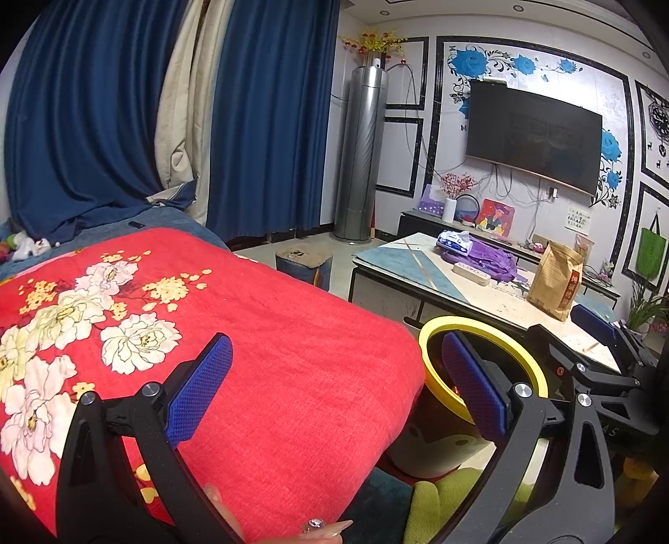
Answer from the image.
Question: In terms of depth, which comes first from the camera: point (285, 168) or point (202, 233)?
Answer: point (202, 233)

Question: What's the camera's distance to point (301, 212)? Roughly is fine.
Answer: about 2.4 m

Question: Depth to point (517, 168), please. Roughly is fine.
Answer: about 1.6 m

Question: what depth is point (228, 65) at
Roughly is fine.
Answer: about 1.3 m

Question: What is the depth value of point (144, 271)? Roughly is fine.
Answer: about 0.4 m

